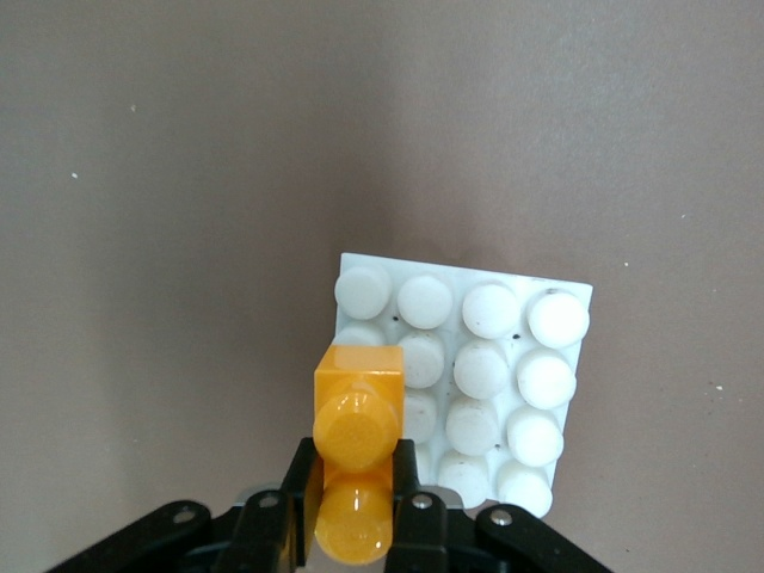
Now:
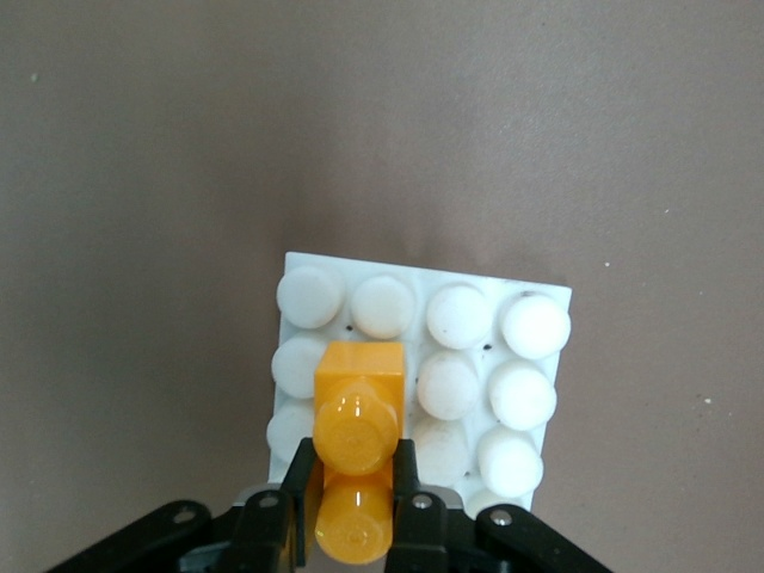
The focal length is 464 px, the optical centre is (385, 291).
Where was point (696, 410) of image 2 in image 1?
[708, 395]
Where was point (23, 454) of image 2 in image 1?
[127, 417]
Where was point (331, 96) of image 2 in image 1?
[379, 117]
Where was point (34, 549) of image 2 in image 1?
[138, 494]
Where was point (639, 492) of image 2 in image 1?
[653, 467]
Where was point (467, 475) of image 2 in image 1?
[497, 447]
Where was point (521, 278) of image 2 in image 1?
[546, 276]
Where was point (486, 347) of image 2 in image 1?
[515, 337]
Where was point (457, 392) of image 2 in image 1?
[488, 375]
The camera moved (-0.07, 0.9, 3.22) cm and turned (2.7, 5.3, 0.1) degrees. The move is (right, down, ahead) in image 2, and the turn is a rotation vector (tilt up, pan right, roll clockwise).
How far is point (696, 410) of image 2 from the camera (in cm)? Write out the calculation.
Match in image 1: (708, 395)
Lens distortion: small
Corrected for the turn = (708, 395) rotated by (-2.7, -5.3, -0.1) degrees = (651, 411)
Parallax in x = 651 - 696 = -45 px
Pixels from centre = 651 - 385 = 266 px
Depth = (focal length × move right - pixels from centre × move ahead) / parallax = (464 × (-0.07) - 266 × 3.22) / (-45) = (-32.48 - 856.52) / (-45) = -889 / (-45) = 19.8 cm
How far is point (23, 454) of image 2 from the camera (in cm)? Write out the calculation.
Match in image 1: (127, 417)
Lens distortion: small
Corrected for the turn = (127, 417) rotated by (-2.7, -5.3, -0.1) degrees = (63, 450)
Parallax in x = 63 - 23 = 40 px
Pixels from centre = 63 - 385 = -322 px
Depth = (focal length × move right - pixels from centre × move ahead) / parallax = (464 × (-0.07) - (-322) × 3.22) / 40 = (-32.48 - (-1036.84)) / 40 = 1004.36 / 40 = 25.1 cm
